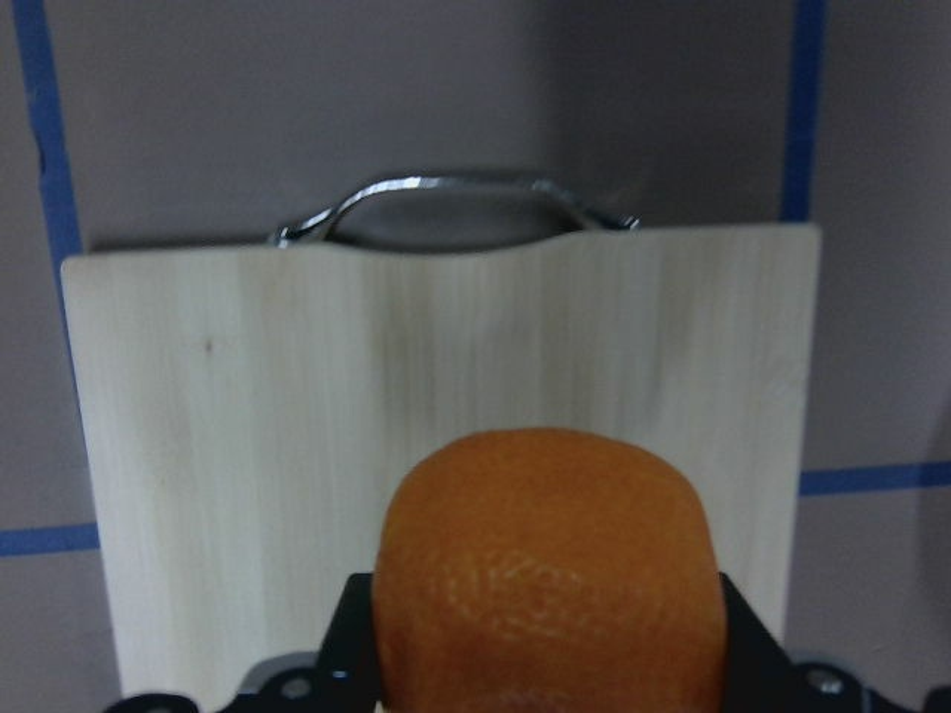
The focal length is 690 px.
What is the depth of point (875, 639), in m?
0.28
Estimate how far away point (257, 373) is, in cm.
22.8
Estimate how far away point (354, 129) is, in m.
0.23
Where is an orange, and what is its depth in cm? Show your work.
Location: (546, 580)
Opposite edges: (376, 571), (716, 571)
Span in pixels = 716 − 376 = 340 px
Physical span ≈ 7.2 cm
Depth = focal length × physical span / span in pixels = 690 × 7.2 / 340 = 14.6 cm
